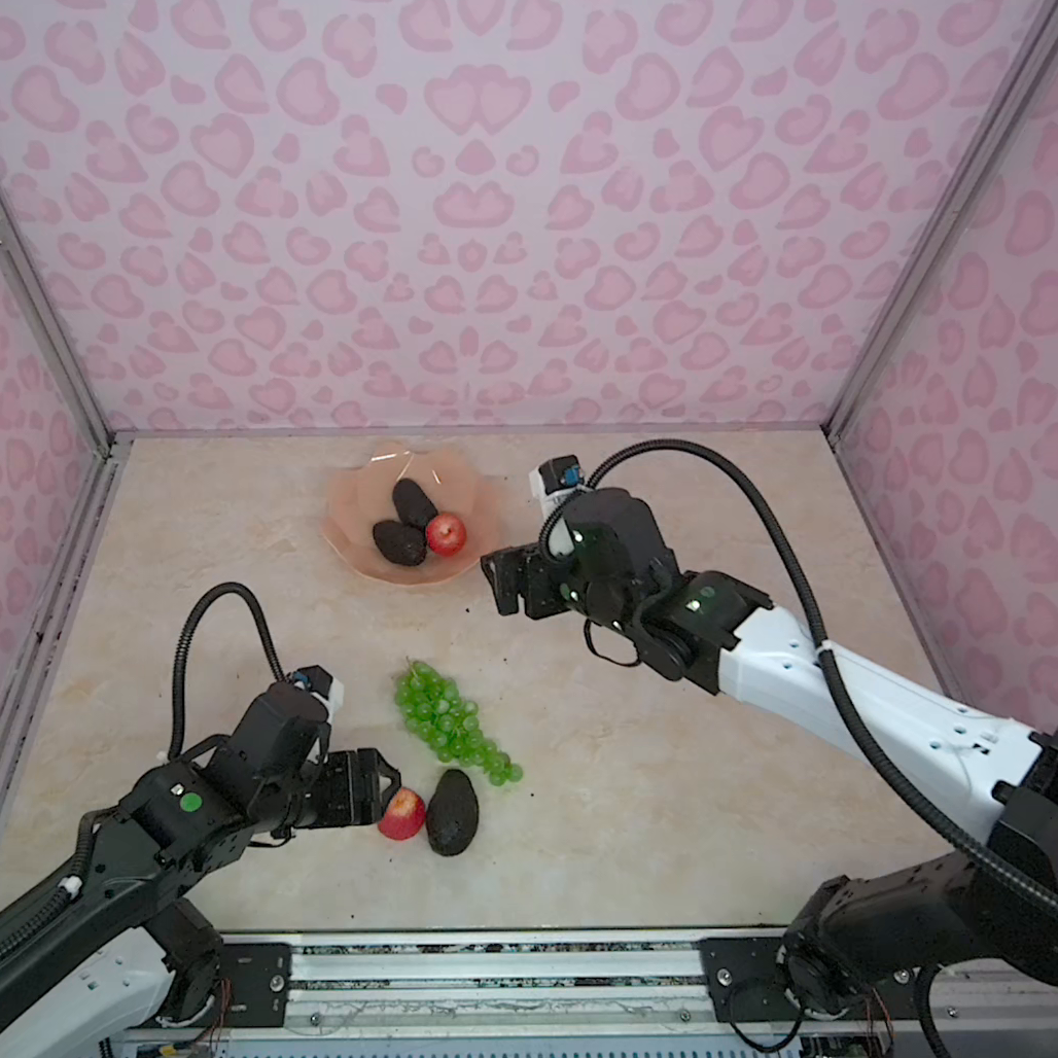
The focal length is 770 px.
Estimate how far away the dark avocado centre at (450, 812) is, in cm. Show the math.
Edge pixels: (450, 767), (450, 858)
Actual span ≈ 9.4 cm
Span in the image = 858 − 767 = 91 px
Distance = focal length × actual span ÷ span in the image = 770 × 9.4 ÷ 91 = 79.5 cm
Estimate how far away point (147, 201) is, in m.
0.976
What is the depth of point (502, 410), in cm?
124.4
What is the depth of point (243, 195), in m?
0.967
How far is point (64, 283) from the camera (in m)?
1.059
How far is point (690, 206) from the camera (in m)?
0.984
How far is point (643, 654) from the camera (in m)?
0.595
